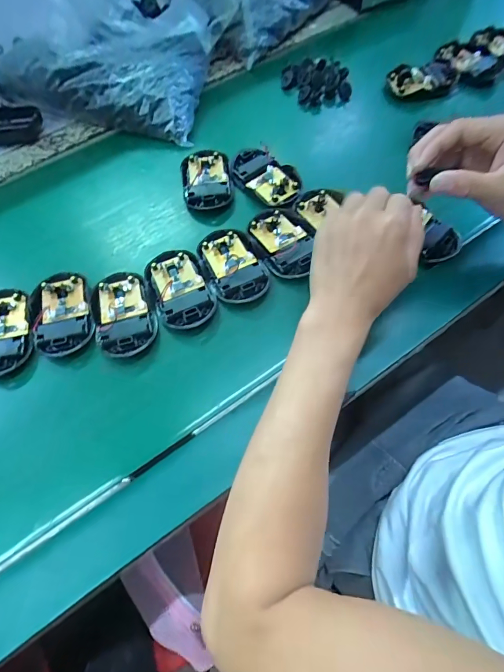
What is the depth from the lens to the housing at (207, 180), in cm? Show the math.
Edge pixels: (206, 149), (206, 211)
Physical size across the line of sight ≈ 7.3 cm
Size in the image = 211 − 149 = 62 px
Focal length ≈ 380 px
Depth = focal length × physical size ÷ size in the image = 380 × 7.3 ÷ 62 = 44.7 cm
